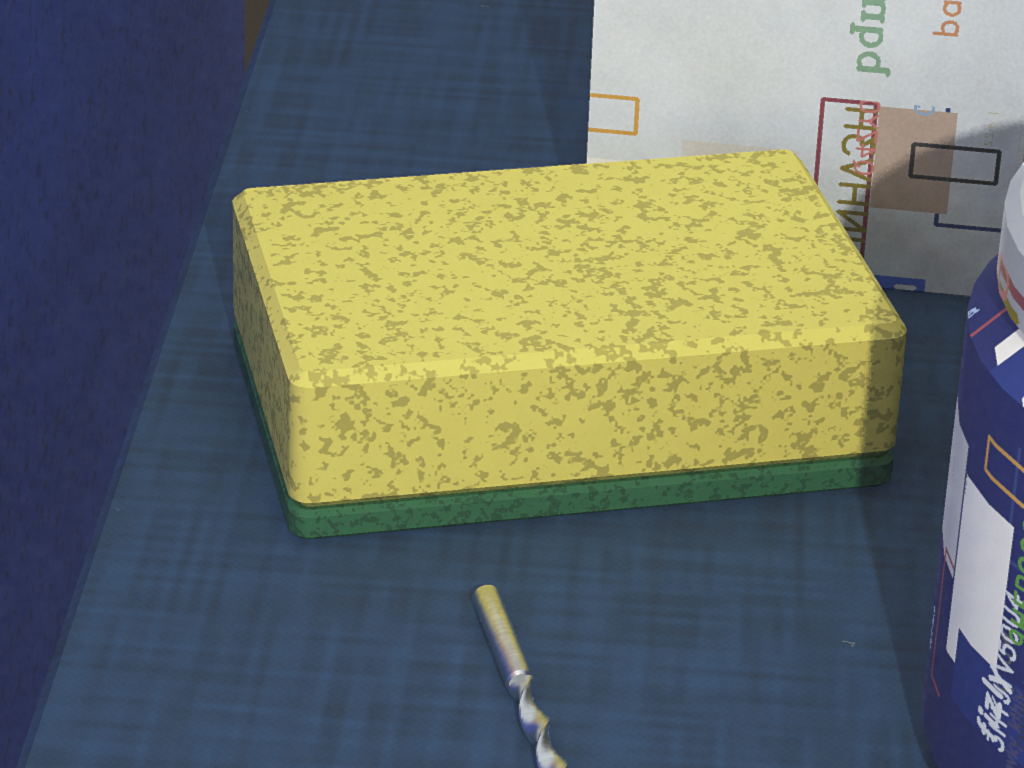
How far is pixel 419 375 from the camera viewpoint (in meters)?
0.582

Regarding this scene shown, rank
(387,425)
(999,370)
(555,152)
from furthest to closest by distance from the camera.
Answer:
(555,152), (387,425), (999,370)

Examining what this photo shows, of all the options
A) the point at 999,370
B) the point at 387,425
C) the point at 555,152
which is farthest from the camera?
the point at 555,152

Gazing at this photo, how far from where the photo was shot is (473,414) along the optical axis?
58.8 cm

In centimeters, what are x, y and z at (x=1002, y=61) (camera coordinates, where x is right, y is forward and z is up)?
(9.2, 64.8, 6.0)

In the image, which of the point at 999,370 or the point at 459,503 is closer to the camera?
the point at 999,370

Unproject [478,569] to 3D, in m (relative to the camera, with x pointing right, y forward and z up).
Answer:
(-0.006, 0.589, -0.031)

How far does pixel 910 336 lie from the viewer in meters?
0.661

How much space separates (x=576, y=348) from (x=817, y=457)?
0.051m

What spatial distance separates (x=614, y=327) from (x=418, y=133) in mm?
145

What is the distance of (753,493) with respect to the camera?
0.609m

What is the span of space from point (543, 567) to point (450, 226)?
0.071 m

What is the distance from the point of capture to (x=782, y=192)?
640mm

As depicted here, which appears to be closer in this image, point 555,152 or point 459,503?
point 459,503

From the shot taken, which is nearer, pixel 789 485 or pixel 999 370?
pixel 999 370

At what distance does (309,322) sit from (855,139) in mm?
126

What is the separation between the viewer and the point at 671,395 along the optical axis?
0.595 m

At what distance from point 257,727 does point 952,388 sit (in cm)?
16.5

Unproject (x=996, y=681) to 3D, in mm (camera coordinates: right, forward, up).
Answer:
(71, 512, -44)

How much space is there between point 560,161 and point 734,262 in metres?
0.110

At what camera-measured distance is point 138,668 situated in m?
0.561

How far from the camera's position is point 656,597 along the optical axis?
1.913 ft

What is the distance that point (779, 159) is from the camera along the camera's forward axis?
65.1cm
